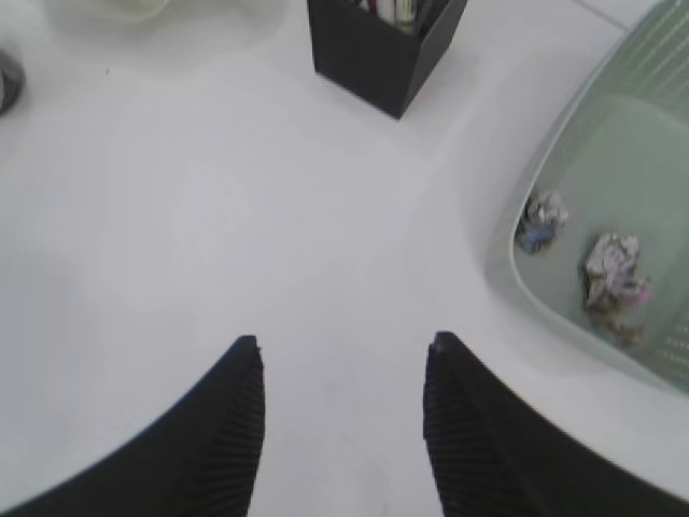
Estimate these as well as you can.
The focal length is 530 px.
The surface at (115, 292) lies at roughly 351 millimeters from the camera.
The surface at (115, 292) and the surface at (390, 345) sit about 184 millimeters from each other.
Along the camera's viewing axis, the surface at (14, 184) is 362 millimeters out.
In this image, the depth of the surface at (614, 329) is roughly 336 millimeters.
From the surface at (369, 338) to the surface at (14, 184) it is 262 millimeters.
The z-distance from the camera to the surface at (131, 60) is 378 millimeters.
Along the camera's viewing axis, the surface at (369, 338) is 347 millimeters out.
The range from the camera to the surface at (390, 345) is 347 millimeters.
